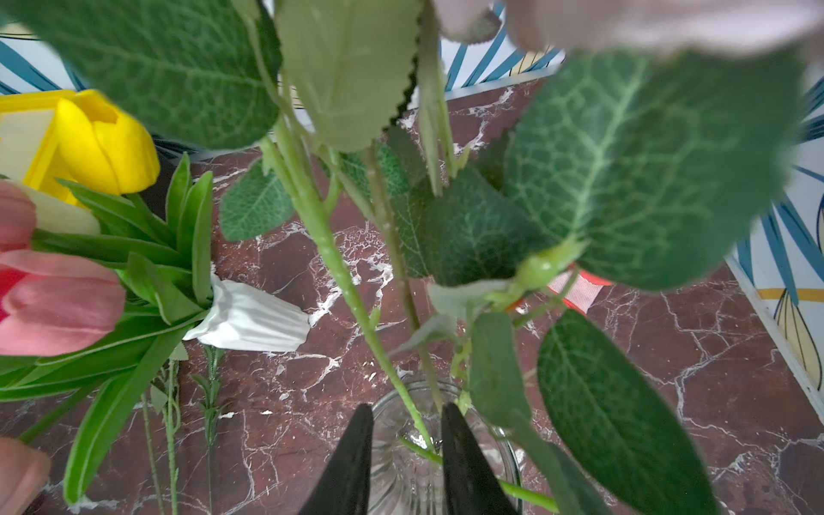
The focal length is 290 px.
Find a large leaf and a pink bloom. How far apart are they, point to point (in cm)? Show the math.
Large leaf: at (193, 63), depth ≈ 5.1 cm
Pink bloom: at (61, 294), depth ≈ 10.3 cm
Offset across the image ≈ 9.6 cm
Depth offset = 10.3 − 5.1 = 5.2 cm
Straight-line distance = √(offset across the image² + depth offset²) = √(9.6² + 5.2²) = 10.9 cm
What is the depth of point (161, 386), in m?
0.384
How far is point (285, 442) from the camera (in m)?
0.365
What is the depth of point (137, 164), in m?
0.143
